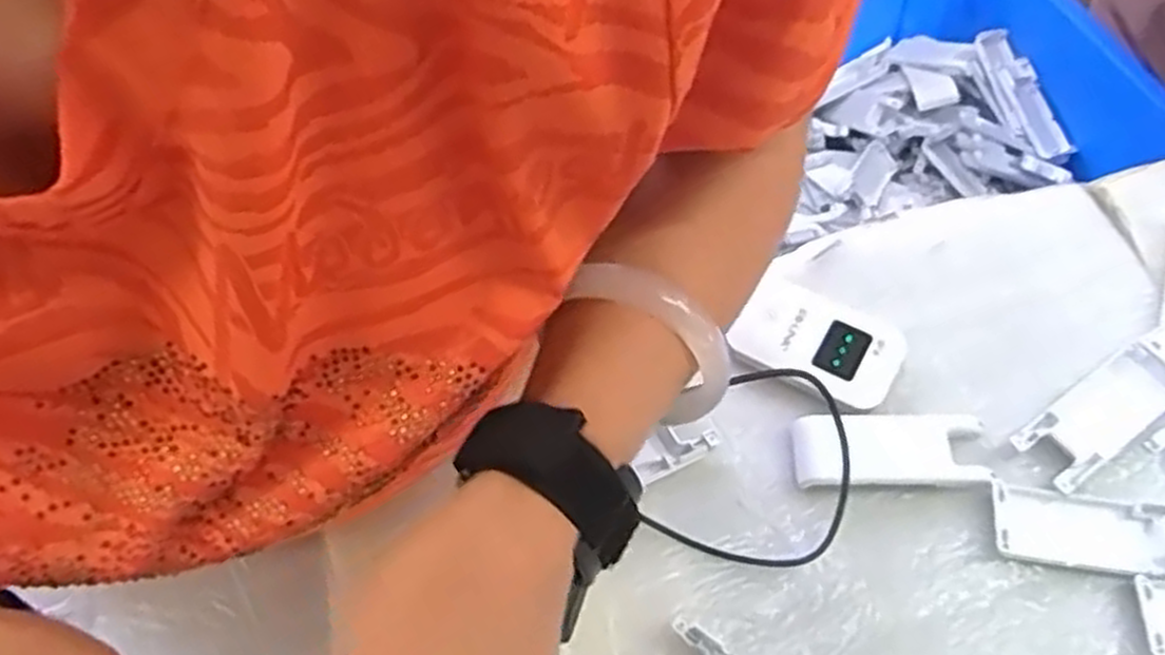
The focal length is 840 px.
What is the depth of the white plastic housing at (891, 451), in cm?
46.3
